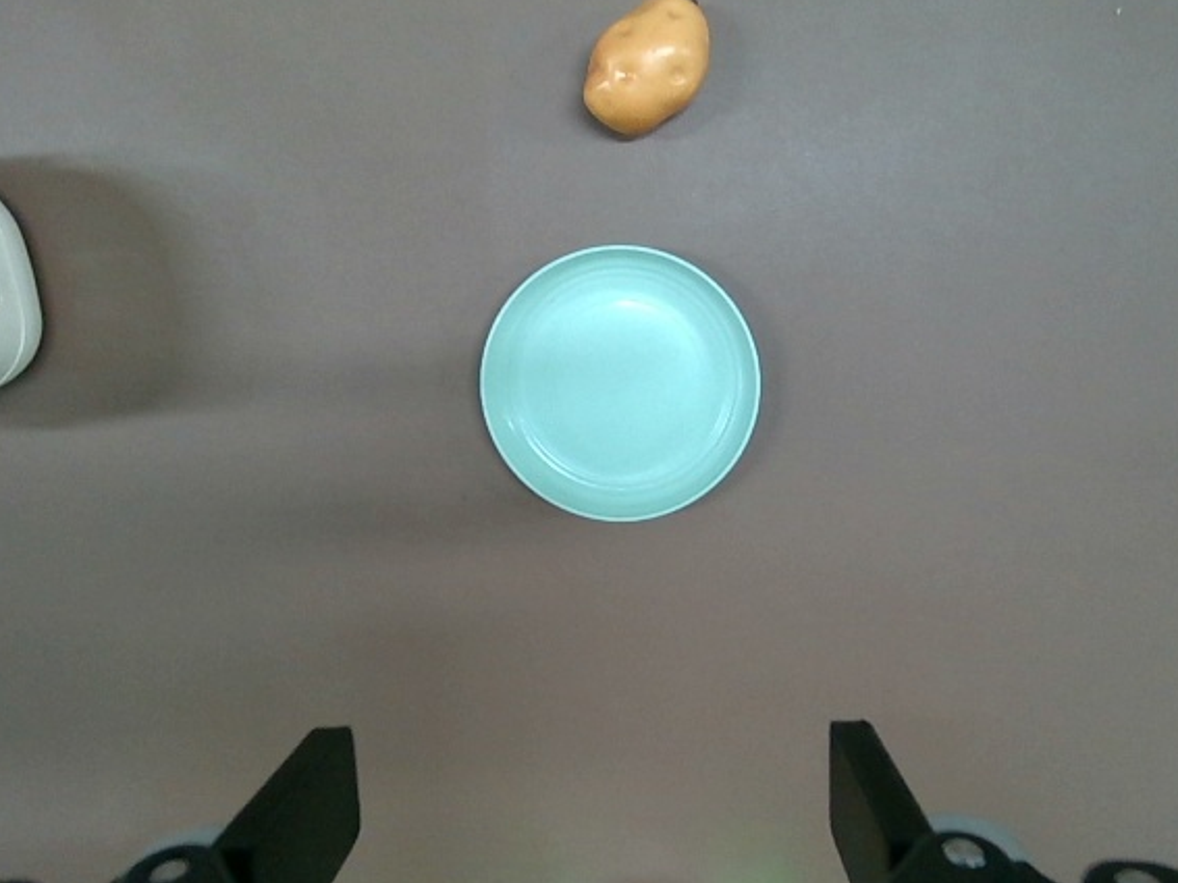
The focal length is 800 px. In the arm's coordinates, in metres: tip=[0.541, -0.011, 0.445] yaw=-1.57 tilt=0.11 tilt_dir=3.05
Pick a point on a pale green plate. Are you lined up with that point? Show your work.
Pale green plate: at (620, 381)
Going straight down, the gripper lands at: (645, 373)
Error right in the image ≈ -0.018 m
Error up in the image ≈ -0.006 m
Image right, in the arm's axes = (cos(yaw), sin(yaw)) = (cos(-1.57), sin(-1.57)) = (0.001, -1.000)
Image up, in the arm's axes = (-sin(yaw), cos(yaw)) = (1.000, 0.001)
Move = error right × image right + error up × image up = -0.018 × (0.001, -1.000) + (-0.006) × (1.000, 0.001) = (-0.006, 0.018) m
Goal = tip + move = (0.541, -0.011) + (-0.006, 0.018) = (0.535, 0.007) m
Length of the move = √((-0.006)² + 0.018²) = 0.019 m
Lined up (within 0.02 m)? 0.019 < 0.02, so yes
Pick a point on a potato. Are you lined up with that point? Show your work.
Potato: at (647, 67)
Going straight down, the gripper lands at: (645, 373)
Error right in the image ≈ 0.005 m
Error up in the image ≈ 0.195 m
Image right, in the arm's axes = (cos(yaw), sin(yaw)) = (cos(-1.57), sin(-1.57)) = (0.001, -1.000)
Image up, in the arm's axes = (-sin(yaw), cos(yaw)) = (1.000, 0.001)
Move = error right × image right + error up × image up = 0.005 × (0.001, -1.000) + 0.195 × (1.000, 0.001) = (0.195, -0.005) m
Goal = tip + move = (0.541, -0.011) + (0.195, -0.005) = (0.736, -0.016) m
Length of the move = √(0.195² + (-0.005)²) = 0.195 m
Lined up (within 0.02 m)? 0.195 ≥ 0.02, so no
